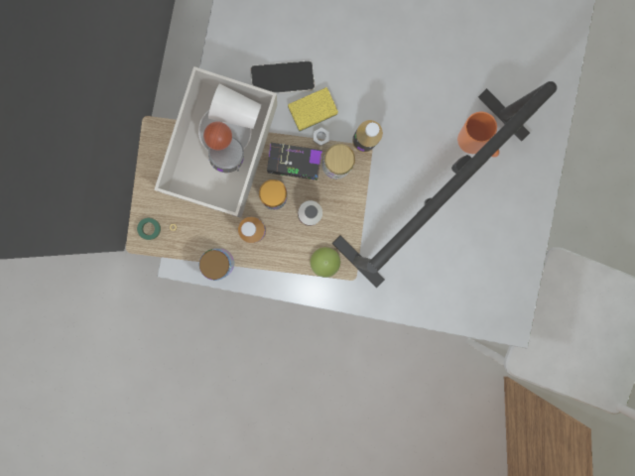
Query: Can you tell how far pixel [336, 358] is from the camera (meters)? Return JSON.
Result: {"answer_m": 2.39}
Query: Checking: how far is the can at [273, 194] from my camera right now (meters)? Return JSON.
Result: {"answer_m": 1.43}
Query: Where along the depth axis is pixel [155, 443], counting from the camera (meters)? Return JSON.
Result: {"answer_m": 2.36}
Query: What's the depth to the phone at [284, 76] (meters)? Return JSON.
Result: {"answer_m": 1.55}
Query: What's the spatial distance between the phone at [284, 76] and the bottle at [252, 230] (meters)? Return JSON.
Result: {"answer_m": 0.46}
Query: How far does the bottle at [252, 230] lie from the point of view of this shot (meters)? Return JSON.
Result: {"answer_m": 1.32}
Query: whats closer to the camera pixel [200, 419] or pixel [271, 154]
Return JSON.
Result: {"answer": "pixel [271, 154]"}
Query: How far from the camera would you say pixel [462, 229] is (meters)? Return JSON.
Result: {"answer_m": 1.57}
